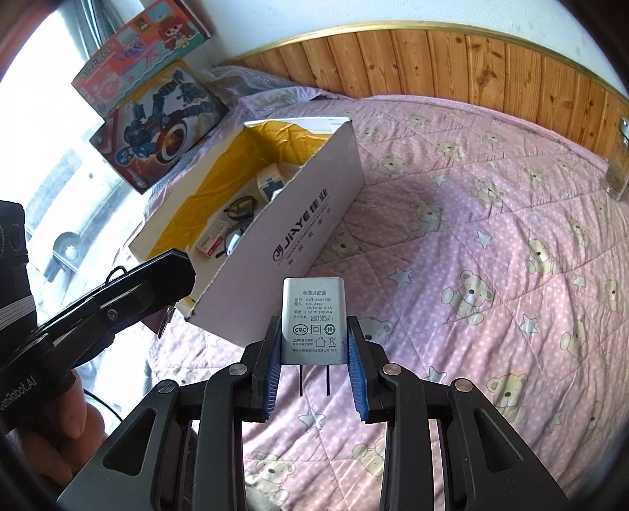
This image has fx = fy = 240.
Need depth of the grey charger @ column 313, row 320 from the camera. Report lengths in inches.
4.2
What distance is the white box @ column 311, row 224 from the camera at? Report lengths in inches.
11.1
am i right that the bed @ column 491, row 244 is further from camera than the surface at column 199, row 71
No.
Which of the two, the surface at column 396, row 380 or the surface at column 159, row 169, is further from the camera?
surface at column 159, row 169
